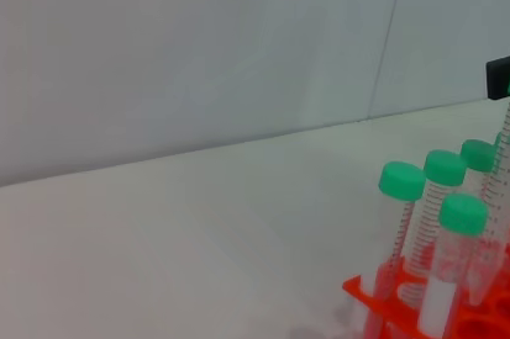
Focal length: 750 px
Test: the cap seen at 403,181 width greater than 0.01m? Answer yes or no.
yes

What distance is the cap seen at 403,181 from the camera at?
0.346m

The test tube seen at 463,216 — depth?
0.325m

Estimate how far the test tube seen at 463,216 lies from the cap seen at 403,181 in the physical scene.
0.034m

